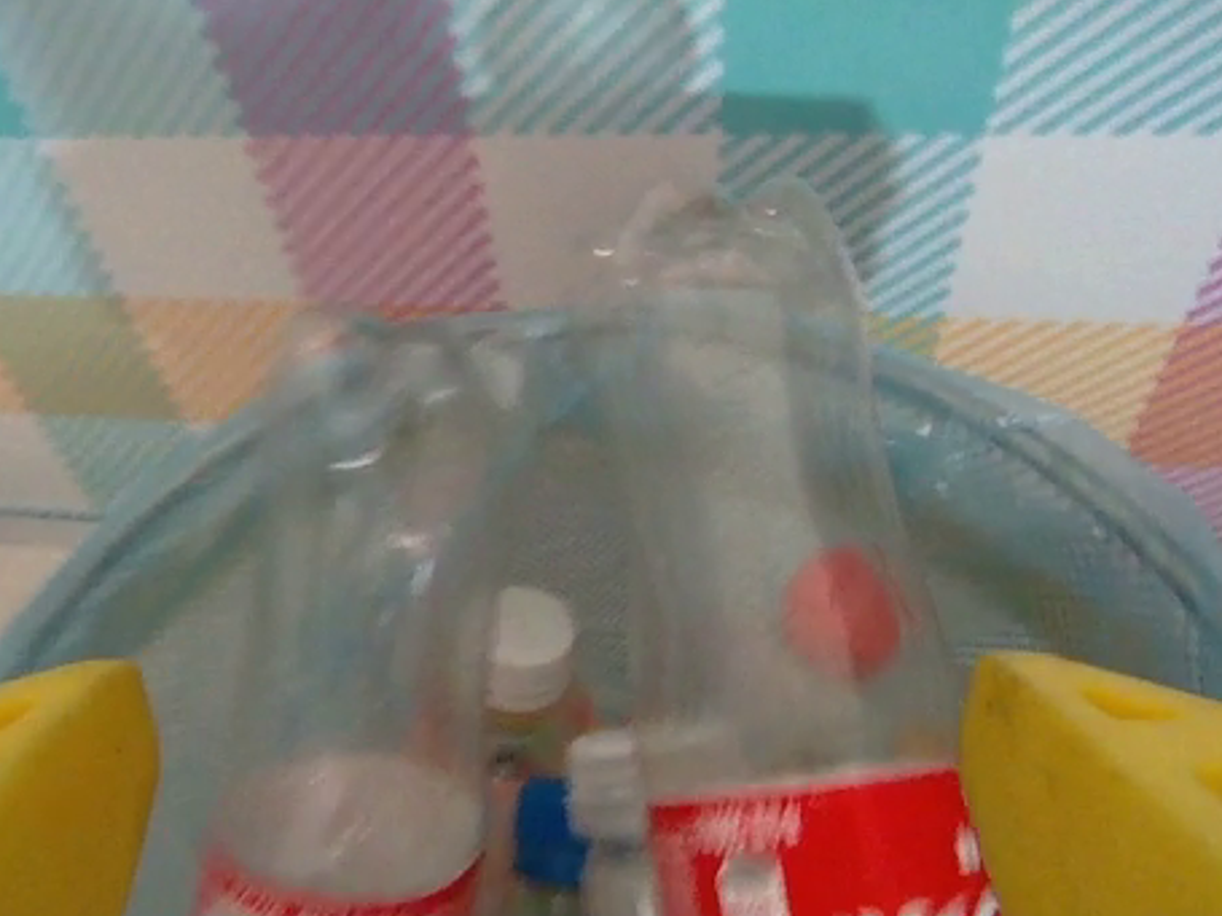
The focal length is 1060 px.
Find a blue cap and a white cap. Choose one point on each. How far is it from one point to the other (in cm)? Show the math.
Blue cap: pixel (546, 847), depth ≈ 27.0 cm
White cap: pixel (535, 627), depth ≈ 30.7 cm
Offset across the image ≈ 4.6 cm
Depth offset = 30.7 − 27.0 = 3.7 cm
Straight-line distance = √(offset across the image² + depth offset²) = √(4.6² + 3.7²) = 5.9 cm
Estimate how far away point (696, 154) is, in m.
0.373
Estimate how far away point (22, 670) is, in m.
0.244
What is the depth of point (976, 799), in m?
0.091
